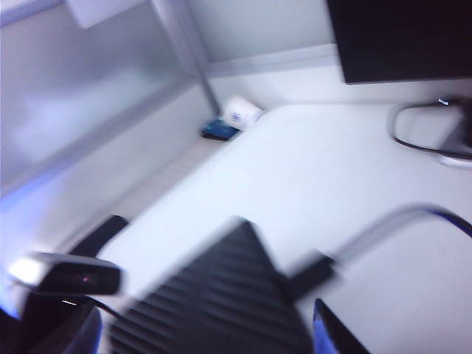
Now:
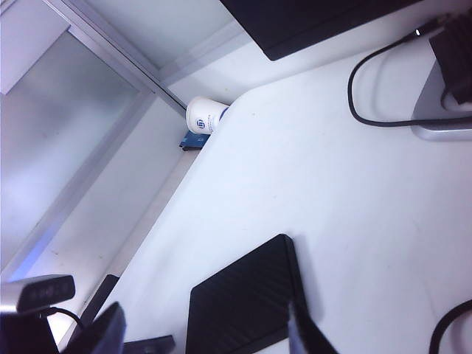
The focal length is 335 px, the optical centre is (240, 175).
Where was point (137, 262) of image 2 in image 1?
[164, 206]
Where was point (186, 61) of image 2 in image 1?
[243, 64]
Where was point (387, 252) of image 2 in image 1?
[413, 221]
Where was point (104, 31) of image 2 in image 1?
[180, 13]
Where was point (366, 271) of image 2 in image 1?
[397, 229]
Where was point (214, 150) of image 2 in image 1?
[252, 139]
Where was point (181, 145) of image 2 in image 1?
[203, 131]
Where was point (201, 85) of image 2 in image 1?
[245, 88]
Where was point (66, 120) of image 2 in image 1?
[120, 72]
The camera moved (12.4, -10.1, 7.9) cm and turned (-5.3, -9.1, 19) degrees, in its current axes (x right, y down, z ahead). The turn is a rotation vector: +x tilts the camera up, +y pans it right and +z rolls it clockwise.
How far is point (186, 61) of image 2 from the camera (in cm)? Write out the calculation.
In image 1: (243, 64)
Lens distortion: small
Corrected for the turn = (243, 64) rotated by (5.3, 9.1, -19) degrees = (253, 25)
Parallax in x = 253 - 186 = 67 px
Pixels from centre = 253 - 240 = 13 px
Depth = (focal length × move right - pixels from centre × move ahead) / parallax = (335 × 12.4 - 13 × 7.9) / 67 = (4154 - 102.7) / 67 = 4051.3 / 67 = 60.5 cm
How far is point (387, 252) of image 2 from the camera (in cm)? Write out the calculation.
In image 1: (413, 221)
Lens distortion: small
Corrected for the turn = (413, 221) rotated by (5.3, 9.1, -19) degrees = (487, 119)
Parallax in y = 119 - 252 = -133 px
Pixels from centre = 119 - 175 = -56 px
Depth = (focal length × move down - pixels from centre × move ahead) / parallax = (335 × (-10.1) - (-56) × 7.9) / (-133) = (-3383.5 - (-442.4)) / (-133) = -2941.1 / (-133) = 22.1 cm
